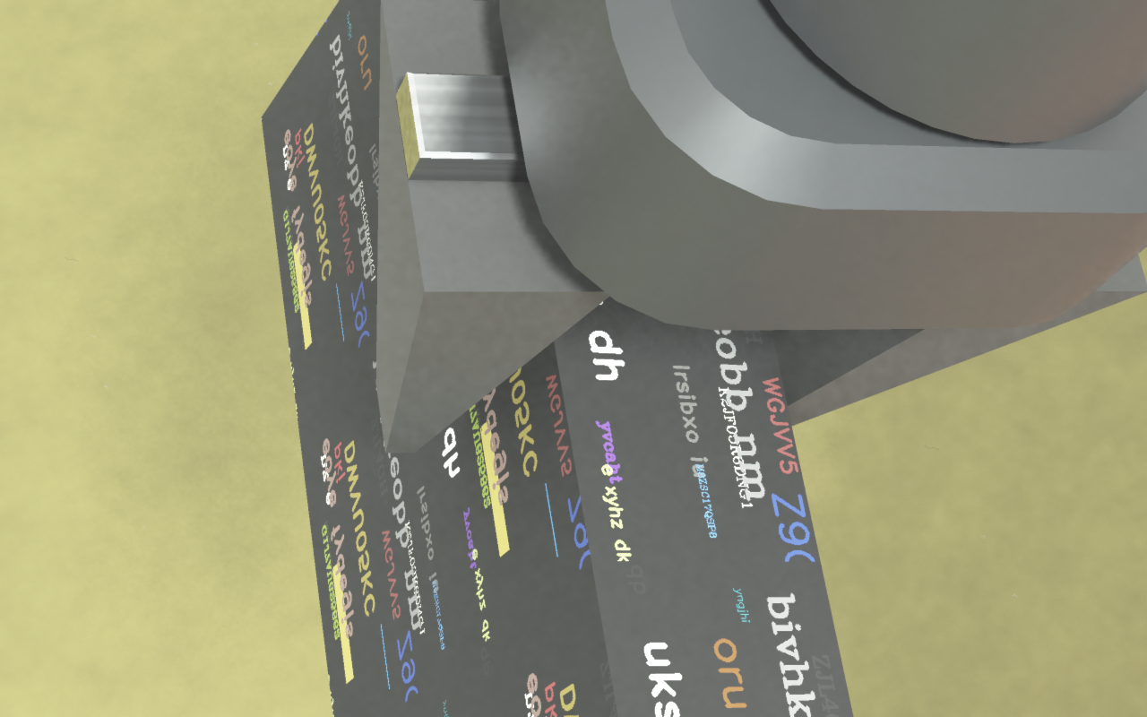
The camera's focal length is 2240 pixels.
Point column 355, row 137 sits 0.37 m from the camera.
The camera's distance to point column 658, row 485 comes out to 0.31 m.
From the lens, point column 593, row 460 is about 0.30 m away.
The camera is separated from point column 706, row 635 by 0.30 m.
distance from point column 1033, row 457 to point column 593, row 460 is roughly 1.40 m
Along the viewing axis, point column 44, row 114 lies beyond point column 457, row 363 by 1.62 m.
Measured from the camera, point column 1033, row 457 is 1.66 m away.
